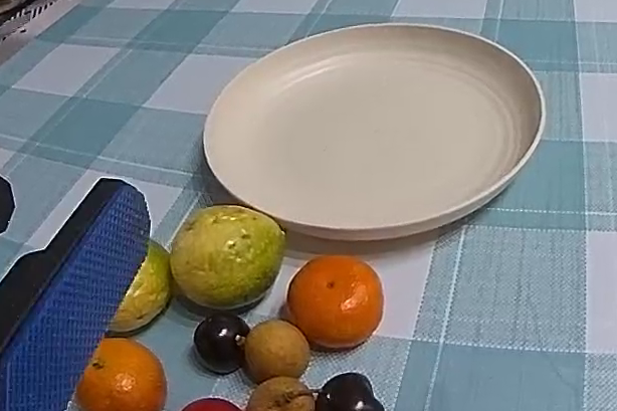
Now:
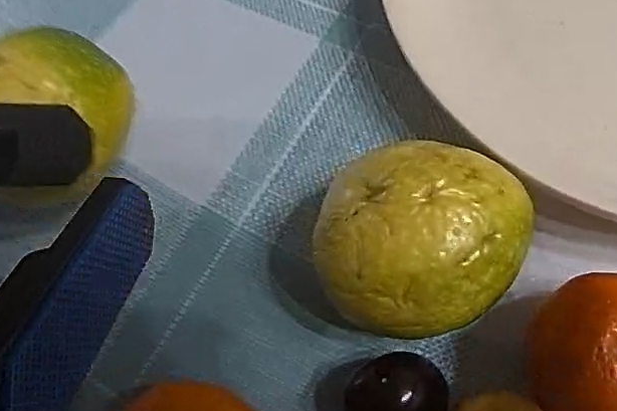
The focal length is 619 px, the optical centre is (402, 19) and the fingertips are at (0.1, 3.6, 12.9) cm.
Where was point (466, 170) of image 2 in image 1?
[235, 210]
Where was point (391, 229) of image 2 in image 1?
[197, 237]
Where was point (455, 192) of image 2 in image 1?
[228, 218]
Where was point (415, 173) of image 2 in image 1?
[210, 213]
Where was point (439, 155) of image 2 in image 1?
[223, 207]
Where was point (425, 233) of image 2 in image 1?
[214, 236]
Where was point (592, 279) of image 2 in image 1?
[317, 260]
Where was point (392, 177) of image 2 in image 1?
[198, 217]
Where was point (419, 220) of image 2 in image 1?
[211, 230]
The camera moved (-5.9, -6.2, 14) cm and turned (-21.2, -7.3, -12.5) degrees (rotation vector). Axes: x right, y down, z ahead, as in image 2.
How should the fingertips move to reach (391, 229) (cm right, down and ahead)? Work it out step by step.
In image 1: (197, 237)
Lens distortion: significant, but it mostly cancels in the depth
Without the rotation = (197, 237) rotated by (21.2, 7.3, 12.5) degrees = (274, -39)
Disparity in y = -39 - 229 = -268 px
Pixels from centre = -39 - 19 = -58 px
Depth = (focal length * move down - pixels from centre * move ahead) / disparity = (619 * (-6.2) - (-58) * 14) / (-268) = (-3837.8 - (-812)) / (-268) = -3025.8 / (-268) = 11.3 cm
Right of the camera: about -0.2 cm
Down from the camera: about 4.0 cm
From the fingertips = (right, down, depth) - fingertips = (-0.2, 4.0, 11.3) - (0.1, 3.6, 12.9) = (-0.3, 0.4, -1.6) cm
Would the fingertips close on that exact spot? yes
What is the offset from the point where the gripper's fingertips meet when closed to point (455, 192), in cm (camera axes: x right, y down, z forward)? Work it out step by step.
In image 1: (228, 218)
Lens distortion: significant, but it mostly cancels in the depth
Without the rotation = (228, 218) rotated by (21.2, 7.3, 12.5) degrees = (304, -49)
Disparity in y = -49 - 192 = -241 px
Pixels from centre = -49 - 19 = -68 px
Depth = (focal length * move down - pixels from centre * move ahead) / disparity = (619 * (-6.2) - (-68) * 14) / (-241) = (-3837.8 - (-952)) / (-241) = -2885.8 / (-241) = 12.0 cm
Right of the camera: about 1.1 cm
Down from the camera: about 3.5 cm
From the fingertips = (right, down, depth) - fingertips = (1.1, 3.5, 12.0) - (0.1, 3.6, 12.9) = (1.0, -0.1, -0.9) cm
Would the fingertips close on that exact spot? yes
